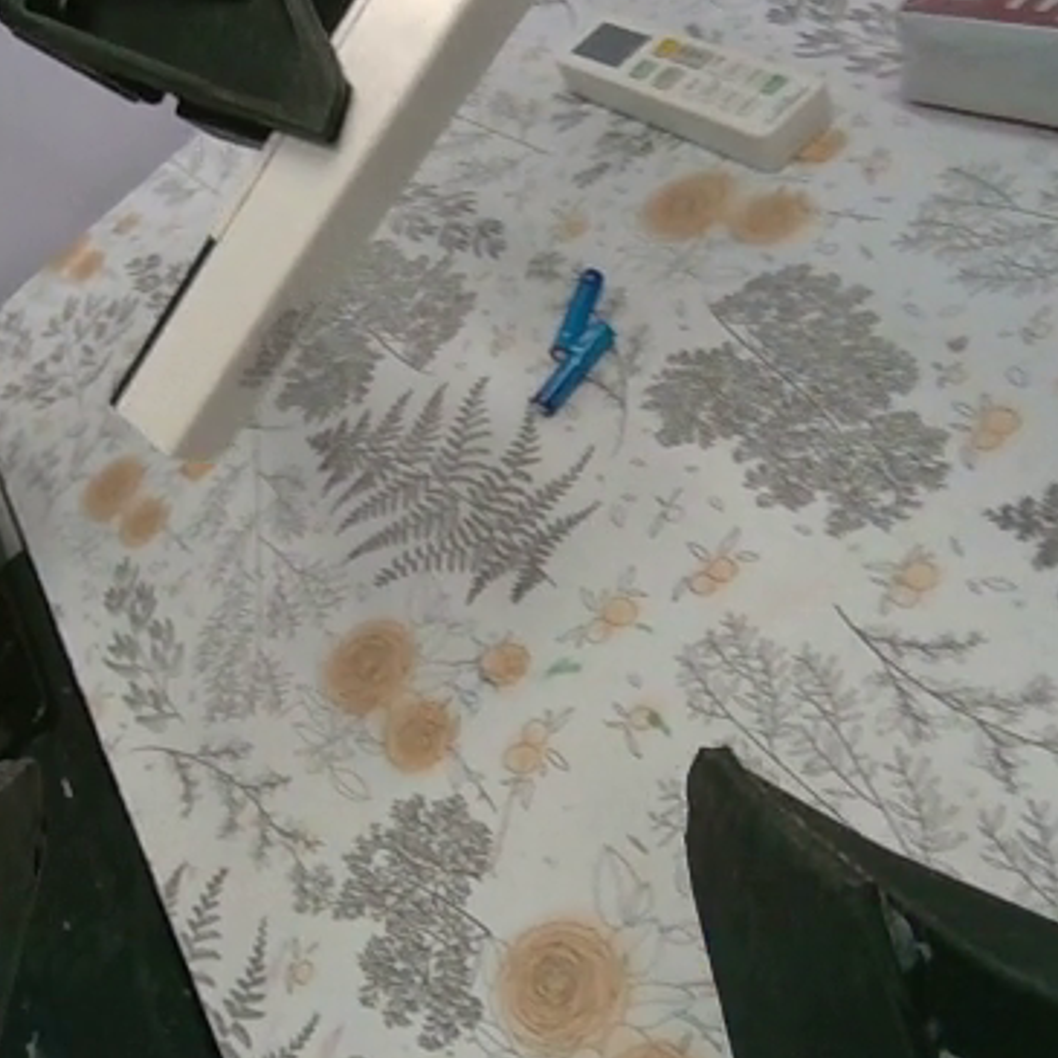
Give me the depth of the white remote control. (in m) A rough figure will do.
=> 0.46m
Grasp planning: width of the white remote control (m)? A rough figure will do.
=> 0.04m
how far is the blue battery located at column 589, row 285 from the white remote control located at column 737, row 105 in real life
(in m) A rough figure will do.
=> 0.09m
What's the range from the camera to the blue battery located at column 589, row 285 (m)? A rough figure will do.
=> 0.47m
